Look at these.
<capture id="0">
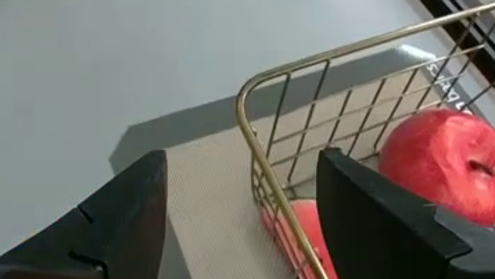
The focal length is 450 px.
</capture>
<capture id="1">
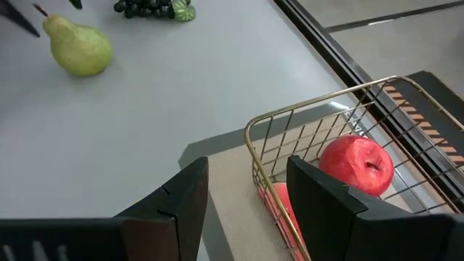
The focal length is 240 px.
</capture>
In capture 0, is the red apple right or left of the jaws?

right

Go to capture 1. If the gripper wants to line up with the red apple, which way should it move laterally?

right

